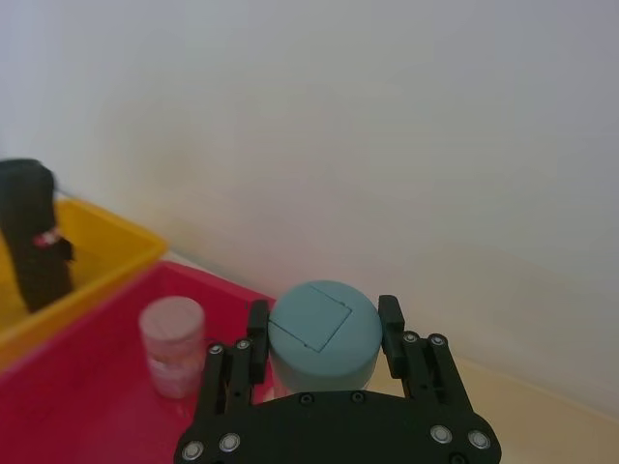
what is distance of the garbage bag near column 34, row 251 to the camera Answer: The depth is 368 millimetres.
is the point at column 271, row 113 more distant from the lens than the blue-lidded jar near column 324, row 333
Return a boolean. Answer: True
Between the point at column 524, row 221 and the point at column 321, row 233, how much farther out is the latter? Answer: I'd say 100 millimetres.
Distance of the point at column 248, row 362 from camera < 200 millimetres? Return a boolean. Answer: True
